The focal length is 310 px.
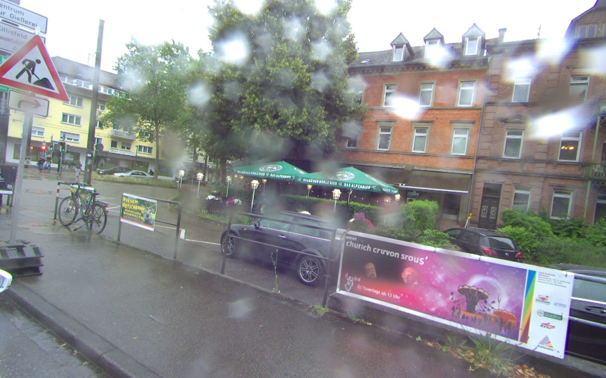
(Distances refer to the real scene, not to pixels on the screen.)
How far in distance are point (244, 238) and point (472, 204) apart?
1986 cm

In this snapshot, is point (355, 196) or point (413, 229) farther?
point (355, 196)

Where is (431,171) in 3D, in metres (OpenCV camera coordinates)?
(9.61, -1.91, 23.50)

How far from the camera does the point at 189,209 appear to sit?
57.9 feet

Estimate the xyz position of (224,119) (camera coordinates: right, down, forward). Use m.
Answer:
(-5.26, -4.95, 20.56)

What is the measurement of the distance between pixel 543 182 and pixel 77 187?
24653 millimetres

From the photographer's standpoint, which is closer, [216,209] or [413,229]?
[413,229]

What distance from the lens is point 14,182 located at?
9.75 m

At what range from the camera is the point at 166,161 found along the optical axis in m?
57.1

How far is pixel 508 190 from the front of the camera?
21088mm

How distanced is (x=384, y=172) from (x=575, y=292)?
21.9 meters

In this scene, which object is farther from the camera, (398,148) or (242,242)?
(398,148)

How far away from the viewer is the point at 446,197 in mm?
23784

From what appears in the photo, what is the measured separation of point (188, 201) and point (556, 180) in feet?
75.4

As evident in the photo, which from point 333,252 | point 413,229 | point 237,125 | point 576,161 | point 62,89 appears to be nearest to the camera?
point 62,89

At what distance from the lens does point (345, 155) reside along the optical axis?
27.0m

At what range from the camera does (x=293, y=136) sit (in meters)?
19.2

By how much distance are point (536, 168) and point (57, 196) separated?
2500cm

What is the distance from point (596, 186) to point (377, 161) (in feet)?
44.9

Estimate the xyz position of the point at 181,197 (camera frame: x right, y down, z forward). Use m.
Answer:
(-7.96, 0.01, 20.11)

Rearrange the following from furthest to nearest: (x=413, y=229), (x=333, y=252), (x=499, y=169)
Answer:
(x=499, y=169), (x=413, y=229), (x=333, y=252)

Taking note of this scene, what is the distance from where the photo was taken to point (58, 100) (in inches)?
165

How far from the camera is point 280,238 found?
7.06 m
